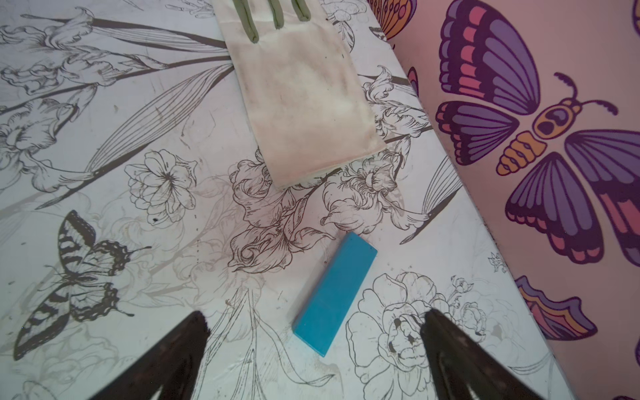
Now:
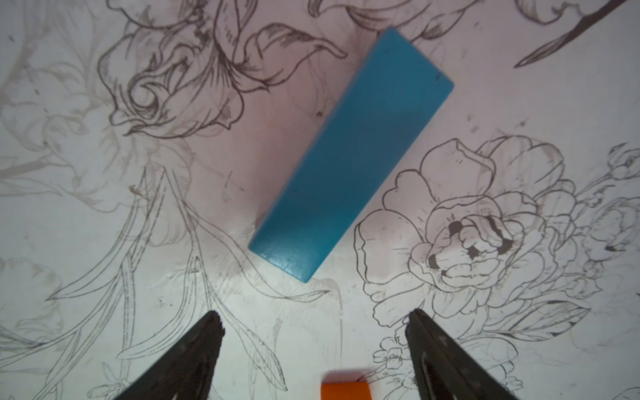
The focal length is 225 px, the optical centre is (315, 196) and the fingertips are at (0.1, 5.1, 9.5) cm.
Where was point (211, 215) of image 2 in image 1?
[267, 317]
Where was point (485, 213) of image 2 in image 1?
[409, 313]
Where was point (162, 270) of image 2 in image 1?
[227, 362]
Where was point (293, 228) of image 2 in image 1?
[316, 319]
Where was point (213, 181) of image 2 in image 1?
[272, 296]
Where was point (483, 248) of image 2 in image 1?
[415, 336]
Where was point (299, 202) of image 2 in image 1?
[321, 303]
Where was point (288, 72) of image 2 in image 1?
[312, 244]
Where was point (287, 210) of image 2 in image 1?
[315, 307]
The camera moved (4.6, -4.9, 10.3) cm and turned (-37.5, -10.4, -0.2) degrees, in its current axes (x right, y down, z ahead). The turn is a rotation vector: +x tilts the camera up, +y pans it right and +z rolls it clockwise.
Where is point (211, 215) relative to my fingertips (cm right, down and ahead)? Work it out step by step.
Match in image 1: (267, 317)
Lens distortion: small
With the camera's turn undone = (267, 317) rotated by (37.5, 10.4, 0.2) degrees = (313, 158)
Parallax in x = 313 - 211 = 102 px
Pixels from centre = 313 - 315 = -2 px
Depth = (focal length × move right - pixels from centre × move ahead) / parallax = (225 × 4.6 - (-2) × 10.3) / 102 = (1035 - (-20.6)) / 102 = 1055.6 / 102 = 10.3 cm
Right of the camera = (x - centre x) × depth / focal length = (211 - 315) × 10.3 / 225 = -4.8 cm
Down from the camera = (y - centre y) × depth / focal length = (215 - 196) × 10.3 / 225 = 0.9 cm
Offset = (right, down, depth) - fingertips = (-4.8, 0.9, 10.3) - (0.1, 5.1, 9.5) = (-4.9, -4.2, 0.8) cm
Between the fingers? no
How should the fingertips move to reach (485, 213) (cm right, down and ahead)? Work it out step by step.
Match in image 1: (409, 313)
Lens distortion: small, but non-square pixels can throw off triangulation
Estimated depth ≈ 10.8 cm
Right of the camera = (x - centre x) × depth / focal length = (485 - 315) × 10.8 / 225 = 8.2 cm
Down from the camera = (y - centre y) × depth / focal length = (213 - 196) × 10.8 / 225 = 0.8 cm
Offset = (right, down, depth) - fingertips = (8.2, 0.8, 10.8) - (0.1, 5.1, 9.5) = (8.1, -4.3, 1.3) cm
Between the fingers? no
